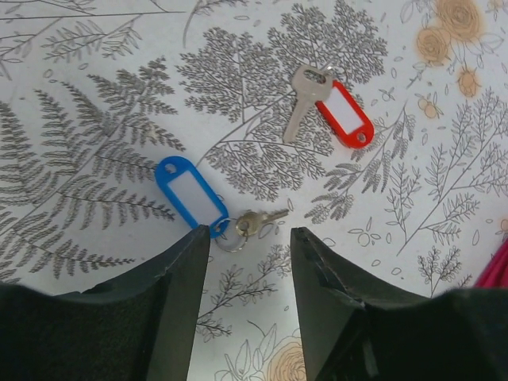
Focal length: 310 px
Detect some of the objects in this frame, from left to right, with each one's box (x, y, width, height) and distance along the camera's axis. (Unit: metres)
1. blue key tag: [155, 156, 74, 83]; 0.161 m
2. small metal key: [236, 209, 53, 28]; 0.169 m
3. small metal key: [283, 65, 50, 78]; 0.189 m
4. red key tag: [316, 80, 58, 68]; 0.191 m

